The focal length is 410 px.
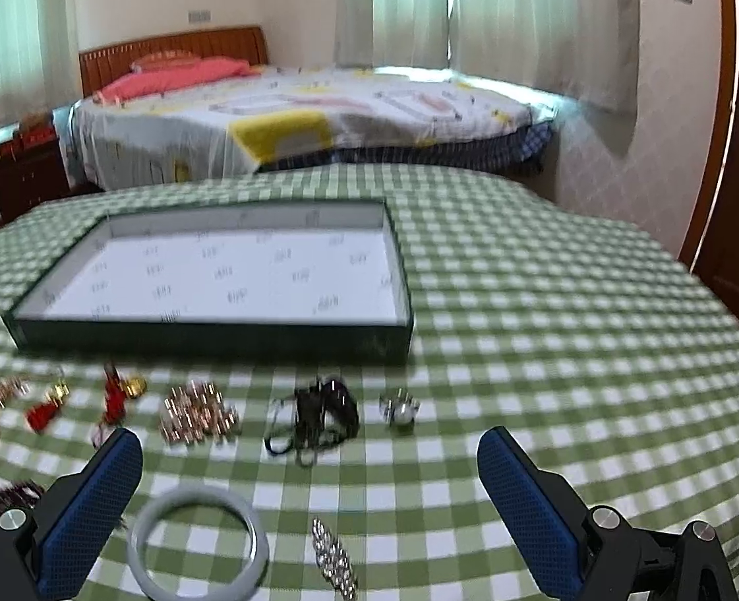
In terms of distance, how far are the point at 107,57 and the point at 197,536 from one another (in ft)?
9.08

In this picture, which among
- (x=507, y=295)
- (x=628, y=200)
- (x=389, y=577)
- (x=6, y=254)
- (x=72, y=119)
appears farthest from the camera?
(x=72, y=119)

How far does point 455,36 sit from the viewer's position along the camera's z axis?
5.342 ft

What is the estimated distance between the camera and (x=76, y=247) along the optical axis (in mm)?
348

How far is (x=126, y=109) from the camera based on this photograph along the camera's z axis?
1271mm

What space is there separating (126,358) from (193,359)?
0.06 m

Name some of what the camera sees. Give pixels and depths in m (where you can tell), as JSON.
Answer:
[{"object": "rhinestone clip", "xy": [335, 560], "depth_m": 0.160}, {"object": "silver ring", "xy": [398, 408]}, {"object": "pale jade bangle", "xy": [199, 547]}, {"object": "gold bead bracelet", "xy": [199, 415]}]

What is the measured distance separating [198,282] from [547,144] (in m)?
1.73

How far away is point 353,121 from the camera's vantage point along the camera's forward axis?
2.721 feet

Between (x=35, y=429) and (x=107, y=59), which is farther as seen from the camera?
(x=107, y=59)

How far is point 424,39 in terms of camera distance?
1683 millimetres

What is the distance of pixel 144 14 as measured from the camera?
6.188 ft

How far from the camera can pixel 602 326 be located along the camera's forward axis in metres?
0.32

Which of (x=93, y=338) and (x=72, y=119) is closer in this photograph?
(x=93, y=338)

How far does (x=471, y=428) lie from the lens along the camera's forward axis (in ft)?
0.76

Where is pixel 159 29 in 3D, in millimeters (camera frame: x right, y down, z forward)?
(-1317, -1863, 2017)

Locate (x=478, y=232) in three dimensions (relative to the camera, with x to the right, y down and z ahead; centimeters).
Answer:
(12.7, -7.8, 45.5)
